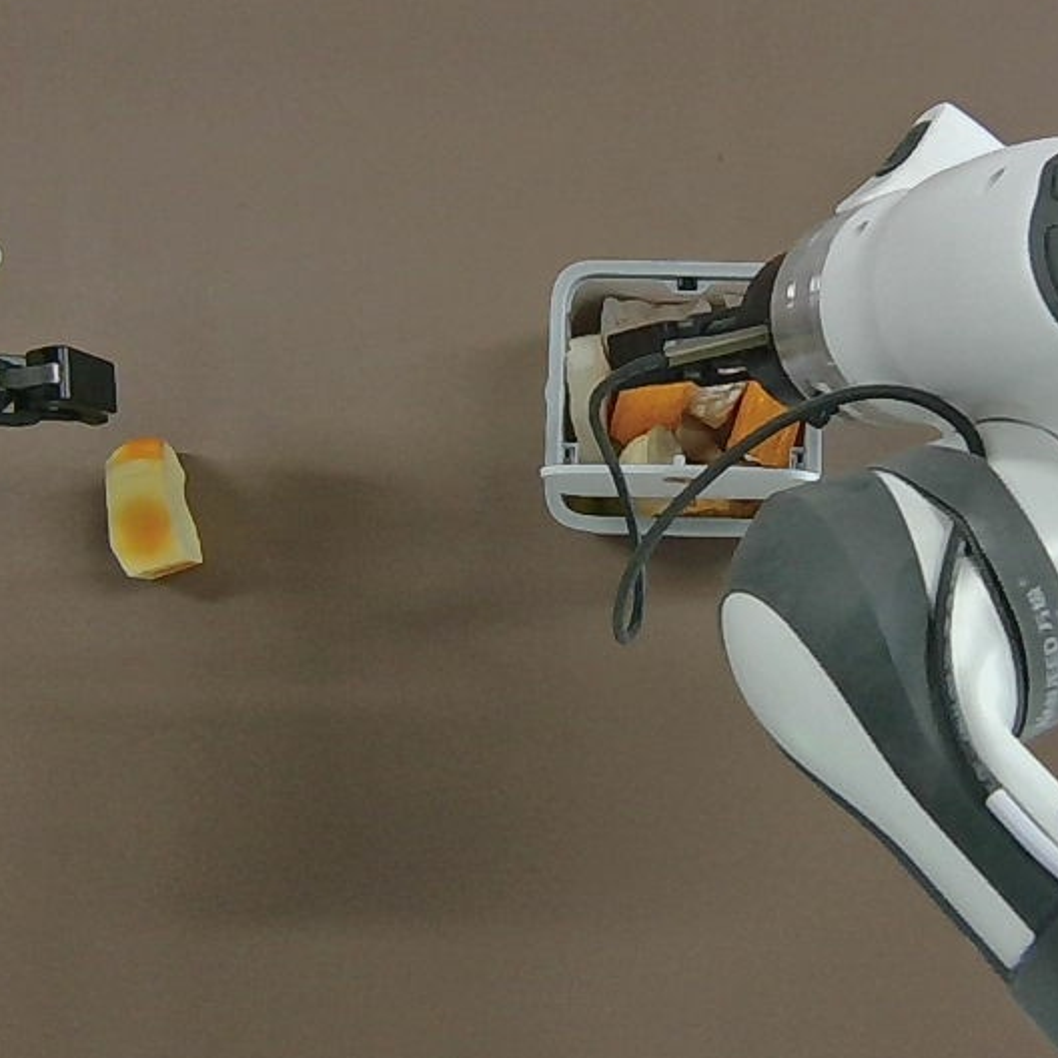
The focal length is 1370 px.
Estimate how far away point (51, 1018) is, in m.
0.816
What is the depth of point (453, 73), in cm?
90.7
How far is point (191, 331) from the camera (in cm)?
88.5
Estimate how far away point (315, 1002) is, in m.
0.826
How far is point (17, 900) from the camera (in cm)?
82.3
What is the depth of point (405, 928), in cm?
83.5
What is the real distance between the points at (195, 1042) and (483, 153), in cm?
57.5
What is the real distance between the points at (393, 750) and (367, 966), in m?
0.127
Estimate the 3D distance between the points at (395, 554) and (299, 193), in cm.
24.5
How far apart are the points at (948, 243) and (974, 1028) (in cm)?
59.7
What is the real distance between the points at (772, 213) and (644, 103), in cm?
11.3
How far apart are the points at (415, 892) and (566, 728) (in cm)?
13.4
